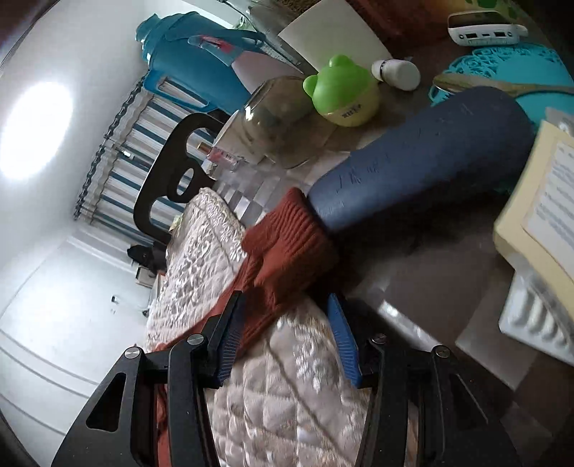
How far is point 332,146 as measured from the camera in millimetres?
194

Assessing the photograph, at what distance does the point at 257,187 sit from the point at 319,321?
0.215m

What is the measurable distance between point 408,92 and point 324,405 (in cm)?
24.2

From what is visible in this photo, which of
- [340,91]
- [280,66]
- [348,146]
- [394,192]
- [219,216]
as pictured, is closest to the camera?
[394,192]

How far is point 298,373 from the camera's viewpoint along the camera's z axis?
11.2 cm

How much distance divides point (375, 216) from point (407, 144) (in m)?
0.038

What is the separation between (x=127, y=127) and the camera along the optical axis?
9.432 feet

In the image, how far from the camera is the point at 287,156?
24.9cm

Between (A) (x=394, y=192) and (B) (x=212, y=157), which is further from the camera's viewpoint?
(B) (x=212, y=157)

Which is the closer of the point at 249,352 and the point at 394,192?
the point at 394,192

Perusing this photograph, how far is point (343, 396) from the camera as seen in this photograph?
0.085 m

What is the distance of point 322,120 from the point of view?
0.214m

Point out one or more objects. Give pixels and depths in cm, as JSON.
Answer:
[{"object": "dark blue bottle", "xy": [423, 154], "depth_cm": 7.4}, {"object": "green frog pot", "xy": [341, 89], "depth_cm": 13.8}, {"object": "cuff", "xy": [290, 236], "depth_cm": 12.8}]

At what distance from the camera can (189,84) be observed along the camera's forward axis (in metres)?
0.303

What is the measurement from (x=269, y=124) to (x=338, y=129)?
0.079m

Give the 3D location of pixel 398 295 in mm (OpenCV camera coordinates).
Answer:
(59, 29, 101)

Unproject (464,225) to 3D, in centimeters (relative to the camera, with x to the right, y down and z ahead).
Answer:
(9.1, -0.8, 8.5)

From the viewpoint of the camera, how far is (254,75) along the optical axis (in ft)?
0.729
